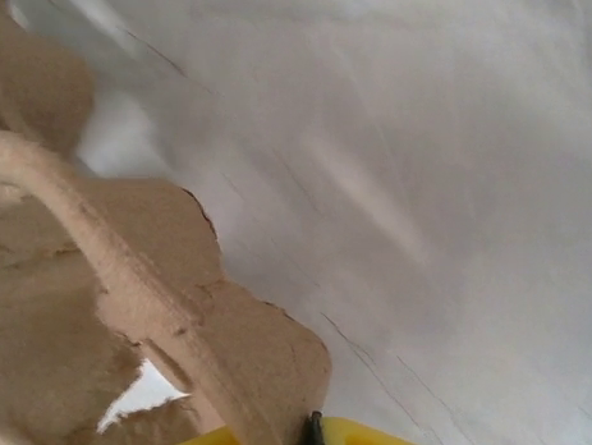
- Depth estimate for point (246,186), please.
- 16.0 cm
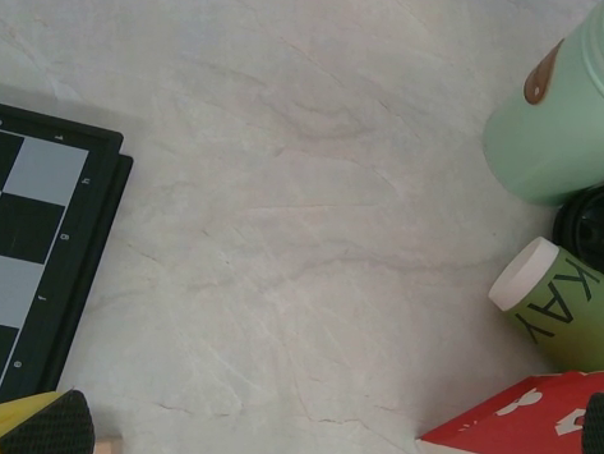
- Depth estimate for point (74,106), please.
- 39.6 cm
